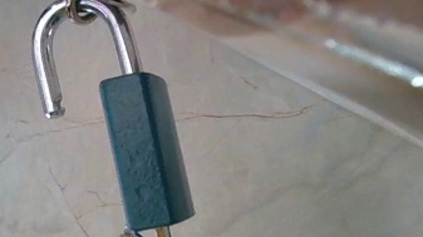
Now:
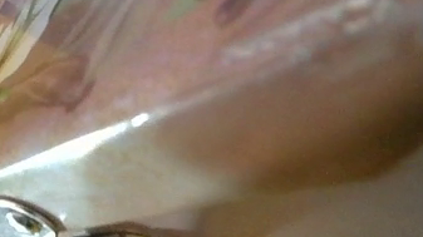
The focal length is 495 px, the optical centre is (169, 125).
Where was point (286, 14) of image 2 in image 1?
moved
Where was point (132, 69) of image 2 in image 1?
moved
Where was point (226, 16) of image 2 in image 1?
moved
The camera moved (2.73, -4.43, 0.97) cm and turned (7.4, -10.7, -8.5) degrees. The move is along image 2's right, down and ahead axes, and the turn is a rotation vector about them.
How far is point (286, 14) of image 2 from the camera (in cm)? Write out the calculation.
In image 1: it moved, so can't triangulate
Depth ≈ 3.5 cm
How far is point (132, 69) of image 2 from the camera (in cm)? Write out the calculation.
In image 1: it moved, so can't triangulate
Depth ≈ 4.8 cm
